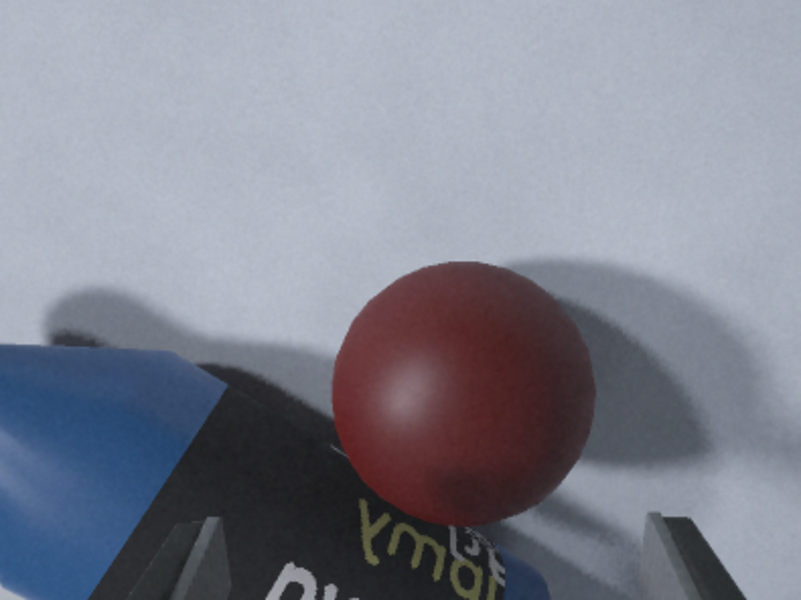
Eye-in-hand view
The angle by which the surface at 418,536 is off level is 89°.
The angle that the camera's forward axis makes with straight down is 27°.
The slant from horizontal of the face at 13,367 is 81°.
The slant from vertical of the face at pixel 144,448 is 28°.
